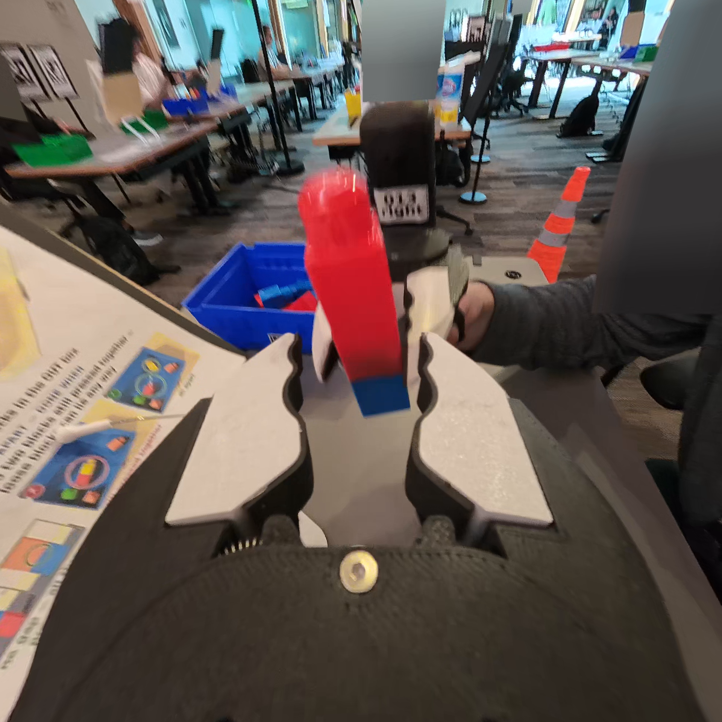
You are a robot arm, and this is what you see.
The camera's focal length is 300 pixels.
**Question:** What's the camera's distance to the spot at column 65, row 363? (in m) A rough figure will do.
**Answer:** 0.19 metres.

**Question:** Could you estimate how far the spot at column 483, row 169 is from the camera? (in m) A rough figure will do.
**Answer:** 3.40 metres.

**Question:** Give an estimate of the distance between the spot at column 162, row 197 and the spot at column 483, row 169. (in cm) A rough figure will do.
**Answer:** 360 centimetres.

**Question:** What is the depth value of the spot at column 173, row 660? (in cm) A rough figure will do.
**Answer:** 4 centimetres.

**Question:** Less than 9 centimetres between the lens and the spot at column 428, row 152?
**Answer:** No.

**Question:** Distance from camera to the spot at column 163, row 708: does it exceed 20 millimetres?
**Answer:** Yes.

